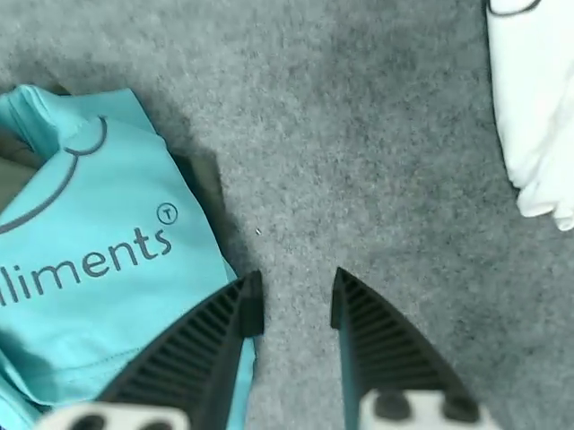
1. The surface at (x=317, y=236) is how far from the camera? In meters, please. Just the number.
0.253
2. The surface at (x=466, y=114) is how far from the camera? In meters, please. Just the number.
0.238
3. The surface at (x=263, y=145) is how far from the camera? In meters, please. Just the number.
0.249
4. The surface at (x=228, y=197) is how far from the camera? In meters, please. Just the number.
0.254
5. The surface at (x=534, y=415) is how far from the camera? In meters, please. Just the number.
0.258
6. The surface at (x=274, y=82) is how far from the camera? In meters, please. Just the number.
0.244
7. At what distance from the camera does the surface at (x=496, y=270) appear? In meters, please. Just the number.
0.249
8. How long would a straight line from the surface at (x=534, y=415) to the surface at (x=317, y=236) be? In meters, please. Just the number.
0.181
